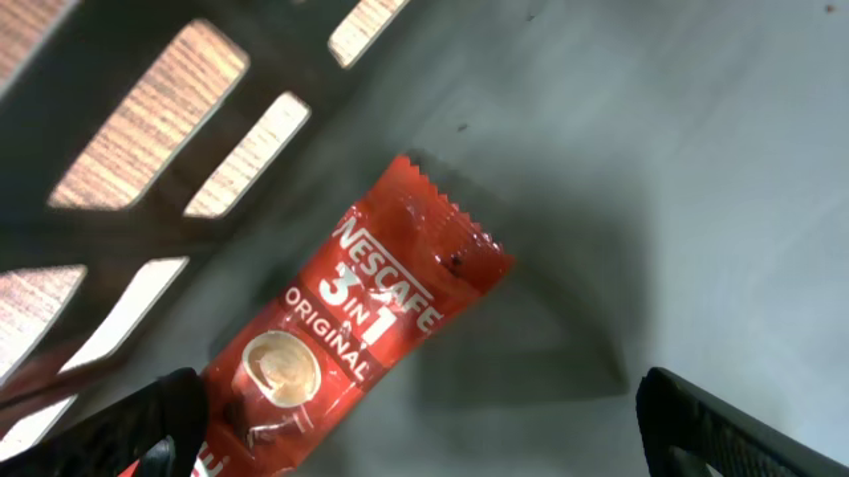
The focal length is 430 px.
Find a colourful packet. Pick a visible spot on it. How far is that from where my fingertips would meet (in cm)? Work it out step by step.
Where the fingertips would meet: pixel (421, 391), depth: about 9.5 cm
Colourful packet: pixel (407, 263), depth: about 8.7 cm
Forward = object depth - fingertip depth = 8.7 - 9.5 = -0.8 cm
Right of the fingertips: about -0.3 cm
Down from the fingertips: about -2.9 cm
Total distance = sqrt(forward^2 + right^2 + down^2) = sqrt((-0.8)^2 + (-0.3)^2 + (-2.9)^2) = 3.0 cm
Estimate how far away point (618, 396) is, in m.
0.10
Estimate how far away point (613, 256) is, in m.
0.10
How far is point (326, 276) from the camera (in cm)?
8.8
